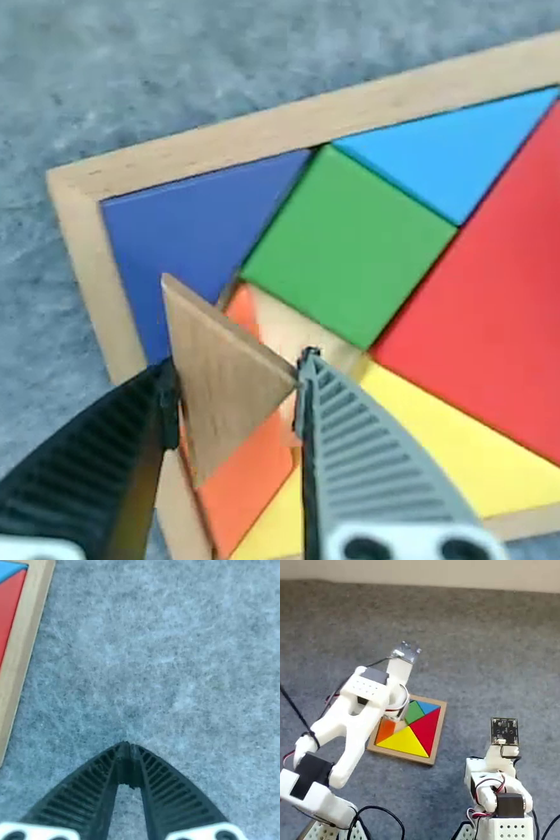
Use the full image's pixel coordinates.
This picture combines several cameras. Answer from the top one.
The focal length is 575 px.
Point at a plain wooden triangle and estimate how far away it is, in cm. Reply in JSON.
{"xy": [219, 384], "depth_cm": 12.1}
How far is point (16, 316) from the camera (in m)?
0.147
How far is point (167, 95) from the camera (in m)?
0.132
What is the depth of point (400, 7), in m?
0.126
